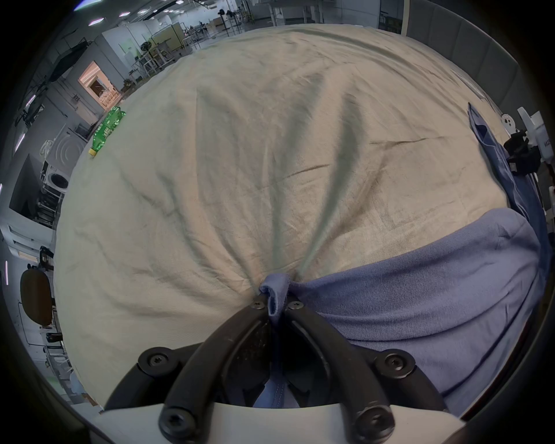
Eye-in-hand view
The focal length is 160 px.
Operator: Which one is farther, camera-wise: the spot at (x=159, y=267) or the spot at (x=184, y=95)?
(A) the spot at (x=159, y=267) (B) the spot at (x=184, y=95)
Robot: (B)
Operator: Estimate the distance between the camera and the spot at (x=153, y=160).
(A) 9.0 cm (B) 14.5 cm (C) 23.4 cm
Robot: (B)
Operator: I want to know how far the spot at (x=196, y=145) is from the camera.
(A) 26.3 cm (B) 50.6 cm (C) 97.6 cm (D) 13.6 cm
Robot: (D)
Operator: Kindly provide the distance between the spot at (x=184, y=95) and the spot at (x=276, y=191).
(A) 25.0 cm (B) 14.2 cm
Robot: (A)
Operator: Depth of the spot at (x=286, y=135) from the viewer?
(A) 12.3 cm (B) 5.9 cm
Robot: (A)
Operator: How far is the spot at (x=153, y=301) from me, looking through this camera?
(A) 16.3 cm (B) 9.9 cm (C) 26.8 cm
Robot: (B)
